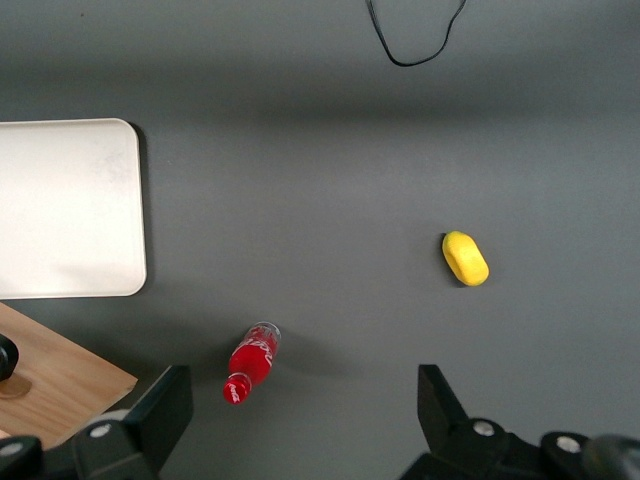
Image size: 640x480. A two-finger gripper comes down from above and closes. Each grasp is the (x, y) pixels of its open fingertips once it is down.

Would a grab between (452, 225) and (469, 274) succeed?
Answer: No

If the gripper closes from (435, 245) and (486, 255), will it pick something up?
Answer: Yes

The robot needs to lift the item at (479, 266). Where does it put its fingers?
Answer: [[439, 271], [483, 242]]

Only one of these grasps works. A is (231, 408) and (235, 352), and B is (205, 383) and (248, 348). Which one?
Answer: A

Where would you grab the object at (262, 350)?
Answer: [[217, 368], [260, 398]]

